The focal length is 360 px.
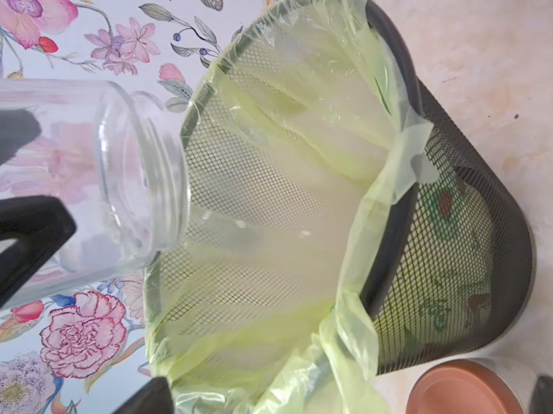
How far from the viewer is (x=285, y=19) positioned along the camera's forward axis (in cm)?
23.6

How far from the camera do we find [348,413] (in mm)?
122

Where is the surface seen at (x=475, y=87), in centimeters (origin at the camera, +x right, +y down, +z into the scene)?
(23.6, -13.4, 38.9)

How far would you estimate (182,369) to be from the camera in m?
0.220

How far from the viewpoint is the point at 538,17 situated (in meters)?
0.345

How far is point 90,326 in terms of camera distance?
738 mm

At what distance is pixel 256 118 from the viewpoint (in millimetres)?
303

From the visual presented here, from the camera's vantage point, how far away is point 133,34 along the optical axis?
630mm

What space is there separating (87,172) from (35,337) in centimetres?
67.7

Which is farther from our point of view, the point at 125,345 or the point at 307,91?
the point at 125,345

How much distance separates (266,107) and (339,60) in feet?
0.257

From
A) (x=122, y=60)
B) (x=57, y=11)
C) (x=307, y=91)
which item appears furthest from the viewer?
(x=122, y=60)

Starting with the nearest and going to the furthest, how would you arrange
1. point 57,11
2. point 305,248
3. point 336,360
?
point 336,360 < point 305,248 < point 57,11

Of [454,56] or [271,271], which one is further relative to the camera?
[454,56]

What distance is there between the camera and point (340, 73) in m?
0.250

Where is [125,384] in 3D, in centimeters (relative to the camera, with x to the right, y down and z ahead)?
(-28.6, 32.9, 80.6)

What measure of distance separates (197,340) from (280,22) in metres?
0.196

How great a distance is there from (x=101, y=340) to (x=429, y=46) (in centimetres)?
74.1

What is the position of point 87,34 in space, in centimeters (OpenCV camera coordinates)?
(-27.1, -24.1, 60.5)

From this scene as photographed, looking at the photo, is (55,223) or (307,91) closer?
(55,223)

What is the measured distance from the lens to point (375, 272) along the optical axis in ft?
0.430

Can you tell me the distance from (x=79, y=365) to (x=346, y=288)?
757 mm

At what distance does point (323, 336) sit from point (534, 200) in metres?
0.299
